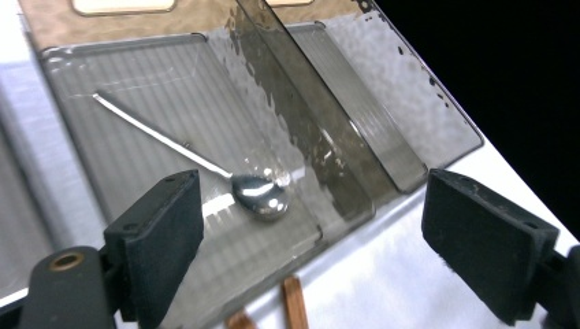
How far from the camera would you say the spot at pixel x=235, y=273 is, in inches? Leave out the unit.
8.9

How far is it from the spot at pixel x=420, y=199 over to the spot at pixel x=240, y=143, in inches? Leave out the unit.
8.4

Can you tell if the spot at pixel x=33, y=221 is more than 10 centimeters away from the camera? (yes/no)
Yes.

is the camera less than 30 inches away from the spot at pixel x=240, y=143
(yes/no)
Yes.

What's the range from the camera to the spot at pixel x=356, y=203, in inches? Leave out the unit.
8.7

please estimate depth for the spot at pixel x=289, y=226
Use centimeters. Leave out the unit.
26.1

